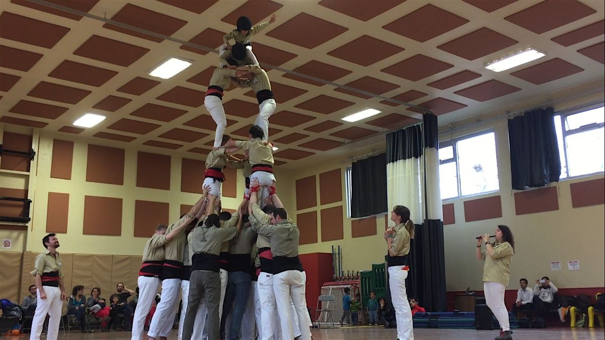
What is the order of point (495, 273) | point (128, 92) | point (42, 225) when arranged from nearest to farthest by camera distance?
1. point (495, 273)
2. point (128, 92)
3. point (42, 225)

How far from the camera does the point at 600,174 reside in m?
2.12

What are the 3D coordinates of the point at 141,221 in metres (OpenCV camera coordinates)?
(-6.00, 1.92, 19.39)

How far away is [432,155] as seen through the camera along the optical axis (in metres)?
16.6

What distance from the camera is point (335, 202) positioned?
2133 cm

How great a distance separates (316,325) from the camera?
1734 centimetres

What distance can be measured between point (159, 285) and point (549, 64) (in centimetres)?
1067

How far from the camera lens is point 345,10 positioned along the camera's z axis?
10594 mm

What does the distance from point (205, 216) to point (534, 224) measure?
10.9m

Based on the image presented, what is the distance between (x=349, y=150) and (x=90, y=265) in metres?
10.4

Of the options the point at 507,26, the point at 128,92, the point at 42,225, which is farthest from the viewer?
the point at 42,225

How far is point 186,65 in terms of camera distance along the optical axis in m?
13.0

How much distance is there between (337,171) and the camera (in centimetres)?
2148

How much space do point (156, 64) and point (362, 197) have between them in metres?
9.94

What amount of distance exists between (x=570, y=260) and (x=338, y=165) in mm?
9817

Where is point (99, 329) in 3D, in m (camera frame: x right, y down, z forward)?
(-6.52, 5.11, 16.64)

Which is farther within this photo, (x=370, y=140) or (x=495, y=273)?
(x=370, y=140)

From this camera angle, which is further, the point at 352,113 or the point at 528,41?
the point at 352,113

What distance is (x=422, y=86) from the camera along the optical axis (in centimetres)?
1455

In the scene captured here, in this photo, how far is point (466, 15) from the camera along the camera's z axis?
35.5ft

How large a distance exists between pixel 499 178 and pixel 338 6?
8.48m

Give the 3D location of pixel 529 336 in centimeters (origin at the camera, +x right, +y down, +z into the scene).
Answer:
(439, 322, 1005)

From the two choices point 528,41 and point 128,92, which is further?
point 128,92
